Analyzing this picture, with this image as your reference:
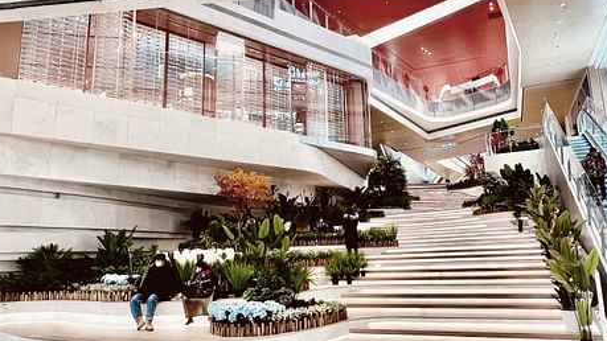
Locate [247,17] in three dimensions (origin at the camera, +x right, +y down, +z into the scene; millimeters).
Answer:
(-1652, -4632, 13645)

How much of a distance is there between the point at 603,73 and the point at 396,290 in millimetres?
12180

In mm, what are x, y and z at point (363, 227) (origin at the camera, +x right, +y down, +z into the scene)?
(1818, 1741, 13288)

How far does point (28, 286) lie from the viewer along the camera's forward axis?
8.90m

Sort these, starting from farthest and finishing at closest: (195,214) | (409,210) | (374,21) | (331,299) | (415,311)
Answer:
(374,21), (409,210), (195,214), (331,299), (415,311)

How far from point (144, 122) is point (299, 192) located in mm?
6455

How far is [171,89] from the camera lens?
1153 cm

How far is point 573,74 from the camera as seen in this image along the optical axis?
56.3ft

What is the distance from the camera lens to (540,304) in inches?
248

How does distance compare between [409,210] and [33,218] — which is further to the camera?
[409,210]

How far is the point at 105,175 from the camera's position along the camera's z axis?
1041 centimetres

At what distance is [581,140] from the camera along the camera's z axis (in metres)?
13.9

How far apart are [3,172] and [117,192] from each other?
8.62 feet

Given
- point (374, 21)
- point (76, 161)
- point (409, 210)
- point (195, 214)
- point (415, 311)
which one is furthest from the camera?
point (374, 21)

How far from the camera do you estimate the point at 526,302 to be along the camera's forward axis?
639 cm

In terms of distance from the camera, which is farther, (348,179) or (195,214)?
(348,179)

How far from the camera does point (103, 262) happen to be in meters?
9.68

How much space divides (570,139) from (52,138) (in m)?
15.2

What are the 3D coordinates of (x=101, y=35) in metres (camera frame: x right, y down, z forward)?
(-4.56, -3.08, 10.52)

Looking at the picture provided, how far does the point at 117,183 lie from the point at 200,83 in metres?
3.39

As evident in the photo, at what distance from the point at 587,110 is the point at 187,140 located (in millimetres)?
12489

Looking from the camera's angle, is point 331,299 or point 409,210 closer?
point 331,299

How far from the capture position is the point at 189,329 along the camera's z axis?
6.64m
